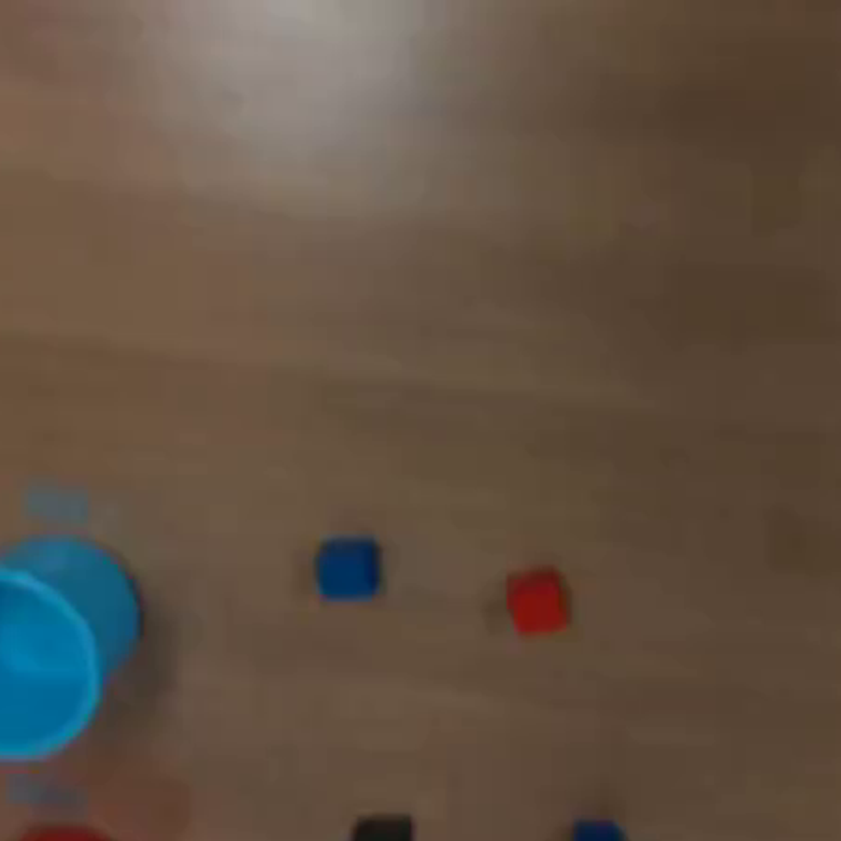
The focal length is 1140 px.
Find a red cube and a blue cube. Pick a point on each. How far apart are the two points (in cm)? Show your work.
Red cube: at (539, 600), depth: about 56.8 cm
Blue cube: at (346, 569), depth: about 56.4 cm
Offset in the image plane: about 9.7 cm
Depth offset = 56.8 - 56.4 = 0.4 cm
Distance = sqrt(offset in the image plane^2 + depth offset^2) = sqrt(9.7^2 + 0.4^2) = 9.7 cm
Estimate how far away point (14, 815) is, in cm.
64.3
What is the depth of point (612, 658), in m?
0.603
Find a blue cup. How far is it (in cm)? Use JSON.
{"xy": [14, 649], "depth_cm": 60.8}
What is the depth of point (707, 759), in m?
0.616
